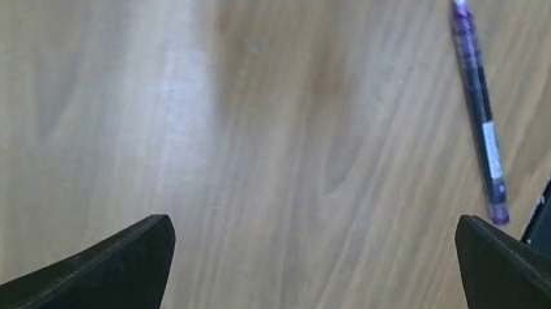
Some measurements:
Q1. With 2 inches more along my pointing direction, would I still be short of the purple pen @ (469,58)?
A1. yes

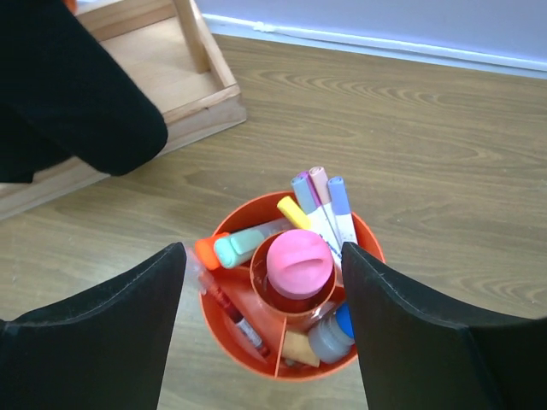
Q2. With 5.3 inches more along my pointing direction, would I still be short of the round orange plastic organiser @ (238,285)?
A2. no

